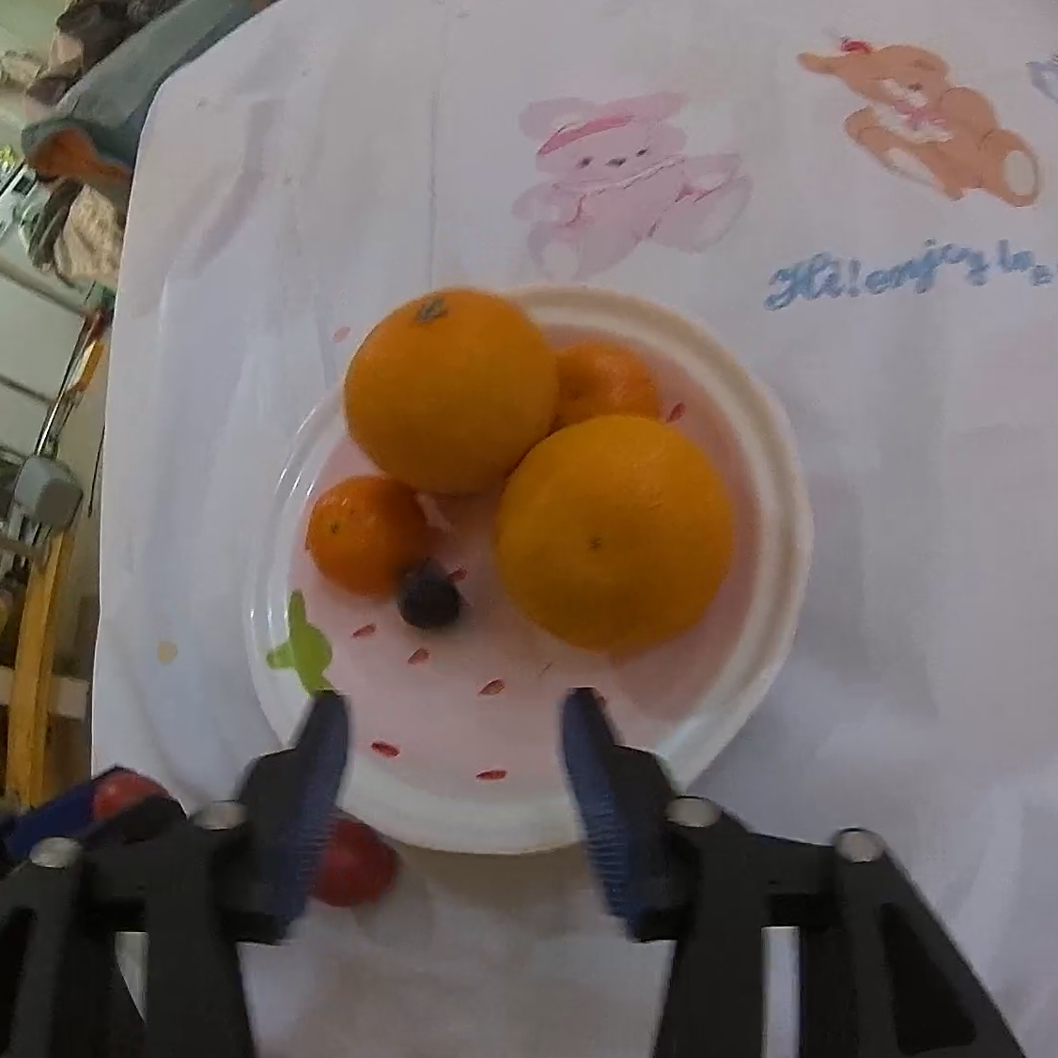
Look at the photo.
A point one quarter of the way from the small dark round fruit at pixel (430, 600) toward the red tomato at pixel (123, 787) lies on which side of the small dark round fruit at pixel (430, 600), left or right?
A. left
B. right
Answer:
A.
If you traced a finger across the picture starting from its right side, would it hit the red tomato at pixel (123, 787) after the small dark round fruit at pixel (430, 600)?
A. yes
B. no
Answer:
A.
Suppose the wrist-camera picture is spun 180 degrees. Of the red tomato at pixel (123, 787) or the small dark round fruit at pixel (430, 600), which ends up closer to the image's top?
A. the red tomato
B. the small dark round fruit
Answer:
A.
